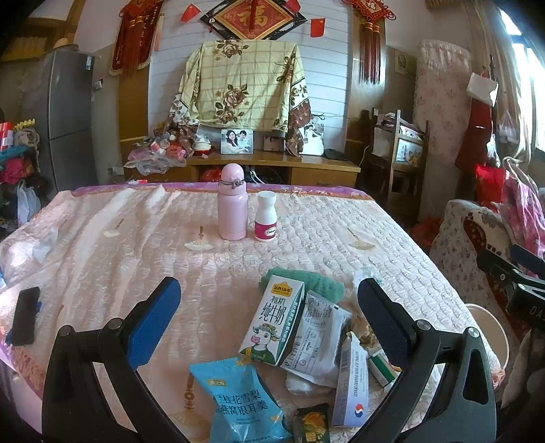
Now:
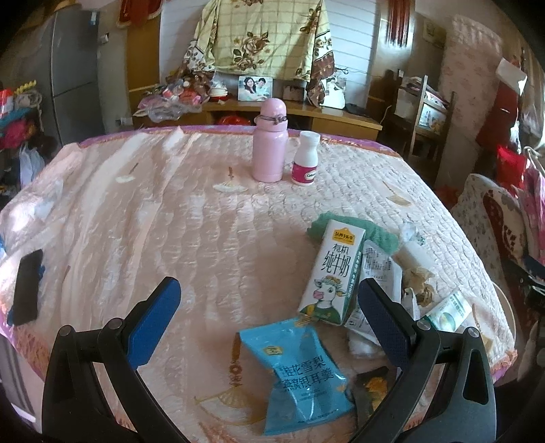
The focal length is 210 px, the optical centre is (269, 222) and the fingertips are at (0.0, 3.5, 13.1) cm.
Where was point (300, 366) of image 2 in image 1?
[240, 396]
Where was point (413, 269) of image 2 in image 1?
[359, 314]
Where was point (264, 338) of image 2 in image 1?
[209, 372]
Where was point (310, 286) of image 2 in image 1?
[249, 332]
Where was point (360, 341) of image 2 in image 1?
[296, 380]
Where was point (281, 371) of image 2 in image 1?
[220, 398]
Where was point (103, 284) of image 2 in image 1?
[90, 323]
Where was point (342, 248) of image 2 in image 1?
[279, 300]
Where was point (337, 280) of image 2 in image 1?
[272, 327]
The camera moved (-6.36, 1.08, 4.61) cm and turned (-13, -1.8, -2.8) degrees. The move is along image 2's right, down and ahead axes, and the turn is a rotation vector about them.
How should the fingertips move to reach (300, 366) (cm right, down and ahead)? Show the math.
Match in image 1: (240, 396)
Lens distortion: too large to triangulate
Depth ≈ 16.4 cm
Right of the camera ≈ 3.0 cm
Down from the camera ≈ 13.6 cm
From the fingertips = (right, down, depth) − fingertips = (3.0, 13.6, 16.4) − (0.0, 3.5, 13.1) = (3.0, 10.1, 3.3) cm
If I closed now, would that point be between the fingertips? no
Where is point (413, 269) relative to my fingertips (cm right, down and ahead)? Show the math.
Match in image 1: (359, 314)
Lens distortion: too large to triangulate
Depth ≈ 23.4 cm
Right of the camera ≈ 19.8 cm
Down from the camera ≈ 6.5 cm
From the fingertips = (right, down, depth) − fingertips = (19.8, 6.5, 23.4) − (0.0, 3.5, 13.1) = (19.8, 3.0, 10.3) cm
If I closed now, would that point be between the fingertips? no
